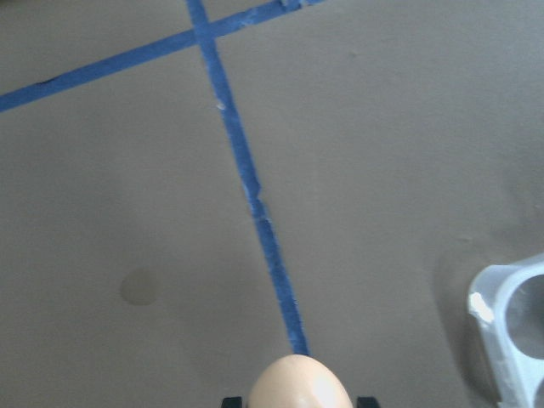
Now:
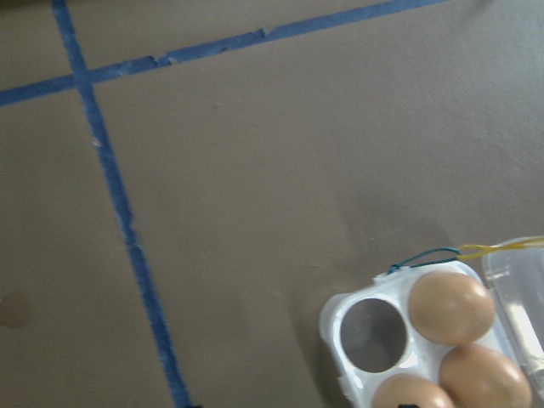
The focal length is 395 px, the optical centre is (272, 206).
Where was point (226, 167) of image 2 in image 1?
[361, 125]
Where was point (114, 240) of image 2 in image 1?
[242, 212]
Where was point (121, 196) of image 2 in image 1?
[247, 164]
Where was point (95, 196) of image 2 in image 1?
[219, 165]
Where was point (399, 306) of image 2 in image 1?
out of view
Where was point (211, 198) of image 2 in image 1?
[345, 163]
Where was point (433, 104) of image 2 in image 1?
out of view
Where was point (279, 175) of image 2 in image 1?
[423, 133]
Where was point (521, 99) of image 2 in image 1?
out of view
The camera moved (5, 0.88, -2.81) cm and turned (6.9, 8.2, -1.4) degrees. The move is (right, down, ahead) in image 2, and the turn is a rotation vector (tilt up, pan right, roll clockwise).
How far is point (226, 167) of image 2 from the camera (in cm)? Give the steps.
Same point in image 1: (361, 125)
Lens distortion: small
With the camera's turn undone = (361, 125) rotated by (-6.9, -8.2, 1.4) degrees = (303, 176)
Disparity in x = 303 - 226 = 77 px
Pixels from centre = 303 - 272 = 31 px
Depth = (focal length * move right - pixels from centre * move ahead) / disparity = (395 * 5 - 31 * (-2.81)) / 77 = (1975 - (-87.11)) / 77 = 2062.11 / 77 = 26.8 cm
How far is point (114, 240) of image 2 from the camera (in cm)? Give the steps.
Same point in image 1: (242, 212)
Lens distortion: small
With the camera's turn undone = (242, 212) rotated by (-6.9, -8.2, 1.4) degrees = (183, 259)
Disparity in x = 183 - 114 = 69 px
Pixels from centre = 183 - 272 = -89 px
Depth = (focal length * move right - pixels from centre * move ahead) / disparity = (395 * 5 - (-89) * (-2.81)) / 69 = (1975 - 250.09) / 69 = 1724.91 / 69 = 25.0 cm
